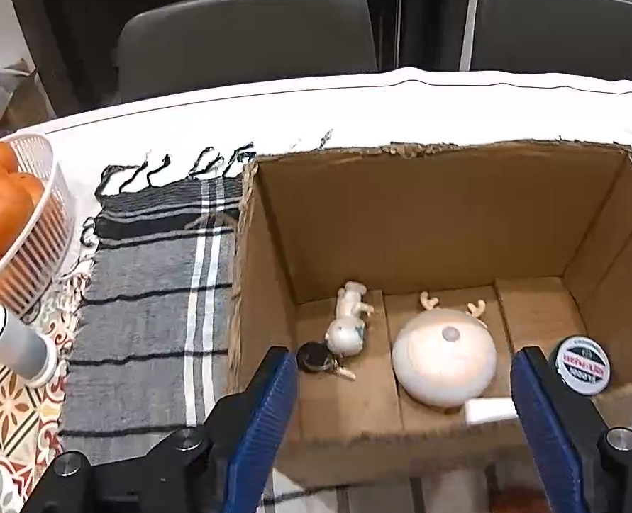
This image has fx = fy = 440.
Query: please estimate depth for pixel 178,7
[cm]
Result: That's 51.7 cm.
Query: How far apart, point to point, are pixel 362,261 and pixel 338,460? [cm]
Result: I'd say 15.3 cm.
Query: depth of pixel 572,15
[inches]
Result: 20.4 in from the camera.
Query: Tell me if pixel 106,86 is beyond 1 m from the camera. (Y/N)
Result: Y
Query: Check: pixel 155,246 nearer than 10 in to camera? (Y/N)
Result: N
